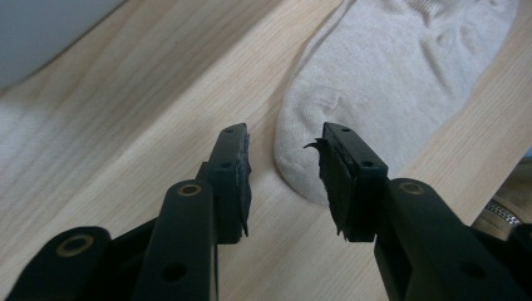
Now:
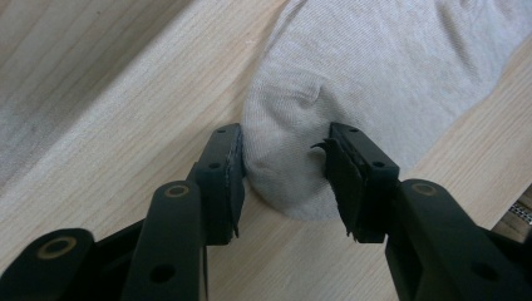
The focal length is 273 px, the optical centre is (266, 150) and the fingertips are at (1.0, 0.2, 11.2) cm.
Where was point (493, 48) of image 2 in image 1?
[463, 74]
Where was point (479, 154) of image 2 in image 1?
[460, 157]
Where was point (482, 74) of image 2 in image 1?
[455, 93]
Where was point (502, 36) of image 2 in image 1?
[469, 66]
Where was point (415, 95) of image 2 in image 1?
[407, 108]
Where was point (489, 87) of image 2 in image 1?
[462, 103]
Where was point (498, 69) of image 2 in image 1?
[468, 90]
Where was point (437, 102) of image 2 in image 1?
[424, 113]
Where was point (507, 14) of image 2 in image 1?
[471, 50]
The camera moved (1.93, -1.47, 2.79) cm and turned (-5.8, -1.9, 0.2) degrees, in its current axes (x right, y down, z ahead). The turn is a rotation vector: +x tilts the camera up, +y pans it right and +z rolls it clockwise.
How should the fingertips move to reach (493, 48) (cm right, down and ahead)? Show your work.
In image 1: (463, 74)
Lens distortion: small
Corrected for the turn = (463, 74) rotated by (5.8, 1.9, -0.2) degrees = (484, 40)
Shift in x = 484 - 493 = -9 px, too small to triangulate
Depth ~ 11.3 cm
Right of the camera = (x - centre x) * depth / focal length = (493 - 266) * 11.3 / 273 = 9.4 cm
Down from the camera = (y - centre y) * depth / focal length = (48 - 150) * 11.3 / 273 = -4.2 cm
Offset = (right, down, depth) - fingertips = (9.4, -4.2, 11.3) - (1.0, 0.2, 11.2) = (8.4, -4.4, 0.1) cm
Is that point where the fingertips would close? no
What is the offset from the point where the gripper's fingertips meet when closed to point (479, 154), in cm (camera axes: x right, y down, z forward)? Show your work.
In image 1: (460, 157)
Lens distortion: small
Corrected for the turn = (460, 157) rotated by (5.8, 1.9, -0.2) degrees = (474, 128)
Shift in y = 128 - 154 = -26 px
Pixels from centre = 128 - 150 = -22 px
Depth = (focal length * move down - pixels from centre * move ahead) / shift = (273 * (-1.47) - (-22) * 2.79) / (-26) = (-401.31 - (-61.38)) / (-26) = -339.93 / (-26) = 13.1 cm
Right of the camera ~ 10.4 cm
Down from the camera ~ 0.2 cm
Offset = (right, down, depth) - fingertips = (10.4, 0.2, 13.1) - (1.0, 0.2, 11.2) = (9.4, 0.0, 1.9) cm
Is that point where the fingertips would close? no
